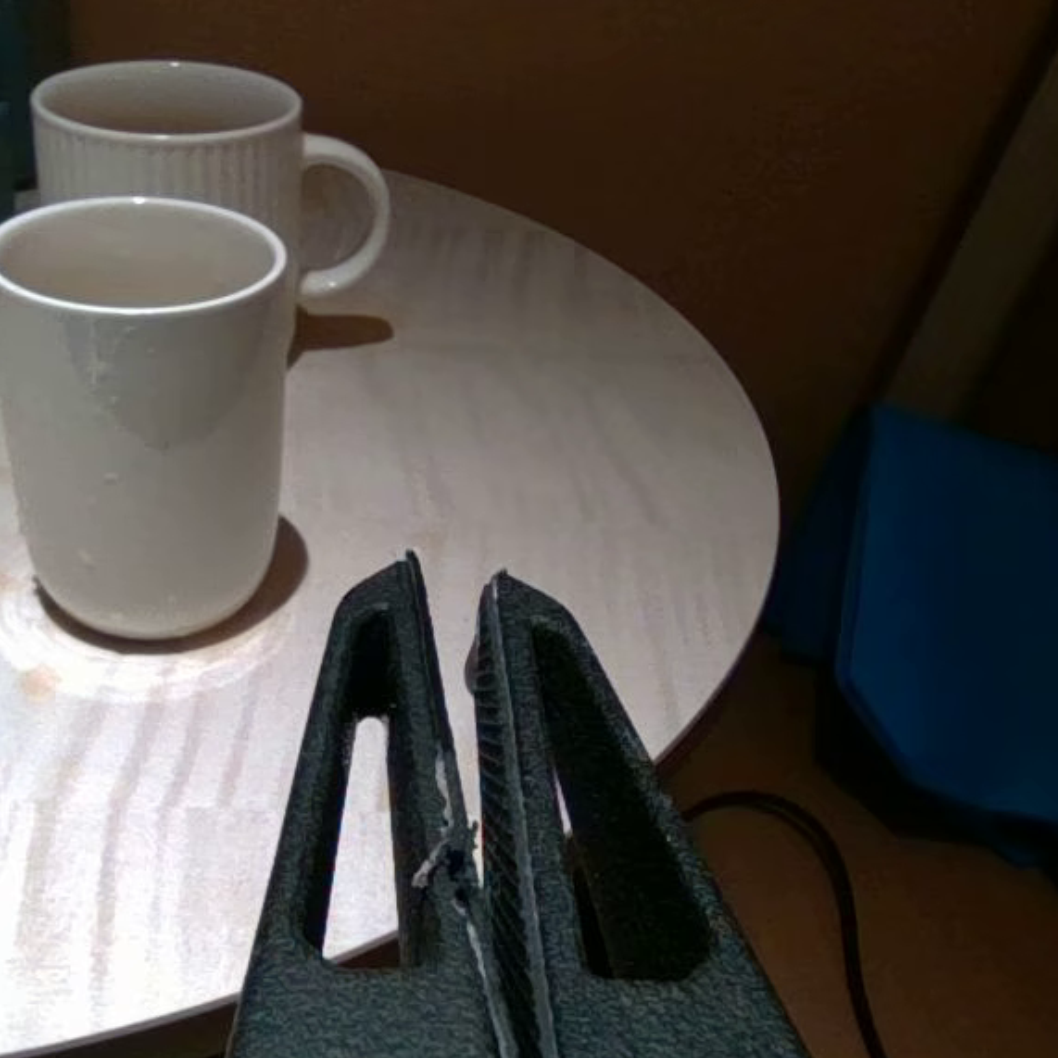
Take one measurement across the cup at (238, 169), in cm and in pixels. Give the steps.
Physical size: about 13.4 cm
Edge pixels: (34, 93), (388, 225)
Size in the image = sqrt((388 - 34)^2 + (225 - 93)^2) = 378 px
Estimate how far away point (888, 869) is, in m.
0.691
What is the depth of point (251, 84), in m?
0.437
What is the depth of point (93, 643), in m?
0.334
